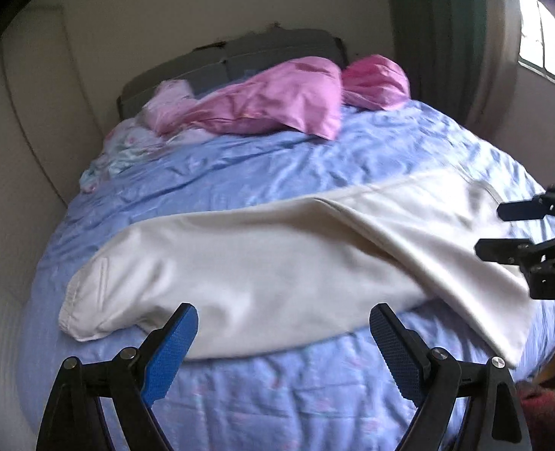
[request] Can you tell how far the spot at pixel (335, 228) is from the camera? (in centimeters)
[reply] 33.9 cm
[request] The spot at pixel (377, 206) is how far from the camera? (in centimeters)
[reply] 38.7 cm
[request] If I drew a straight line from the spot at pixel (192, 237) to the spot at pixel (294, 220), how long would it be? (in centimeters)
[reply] 17.9 cm
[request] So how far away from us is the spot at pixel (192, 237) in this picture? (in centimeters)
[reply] 38.7 cm
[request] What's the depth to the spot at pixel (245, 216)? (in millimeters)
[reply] 395 mm
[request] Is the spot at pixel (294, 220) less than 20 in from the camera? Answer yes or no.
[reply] yes
